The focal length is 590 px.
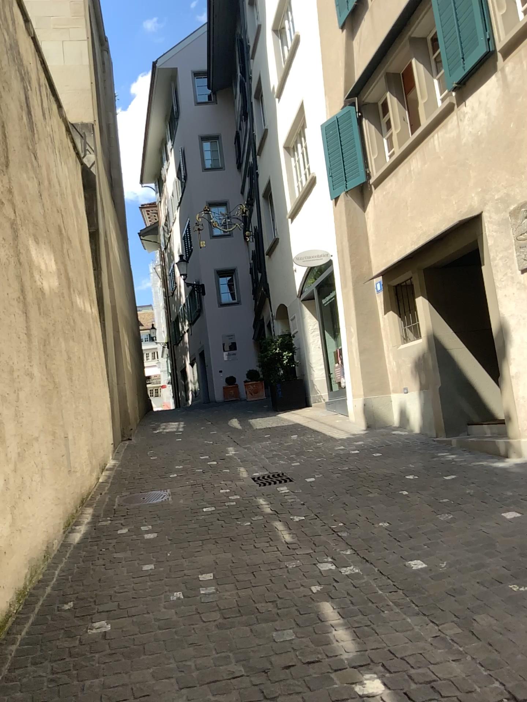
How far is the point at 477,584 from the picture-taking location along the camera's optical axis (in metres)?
3.20

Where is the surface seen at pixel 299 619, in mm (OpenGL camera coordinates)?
(175, -1371, -2963)

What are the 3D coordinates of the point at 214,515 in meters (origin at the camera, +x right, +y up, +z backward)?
(-0.42, -1.38, -4.86)

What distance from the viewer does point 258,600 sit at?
3.21 metres

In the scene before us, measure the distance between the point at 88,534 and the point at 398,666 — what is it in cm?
279

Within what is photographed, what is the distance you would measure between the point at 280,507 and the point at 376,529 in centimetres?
102

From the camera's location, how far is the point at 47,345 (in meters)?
4.70

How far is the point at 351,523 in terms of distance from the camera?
4402 mm

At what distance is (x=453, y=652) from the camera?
258 cm

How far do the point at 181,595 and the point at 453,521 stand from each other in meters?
2.02

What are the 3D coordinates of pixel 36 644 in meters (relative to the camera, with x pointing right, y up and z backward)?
(-1.13, -1.46, -2.88)

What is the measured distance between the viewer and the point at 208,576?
3582mm

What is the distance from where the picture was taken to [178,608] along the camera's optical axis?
124 inches

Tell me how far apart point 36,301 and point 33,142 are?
141 cm

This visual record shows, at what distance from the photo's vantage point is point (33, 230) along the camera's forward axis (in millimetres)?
4648

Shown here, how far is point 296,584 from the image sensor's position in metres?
3.40
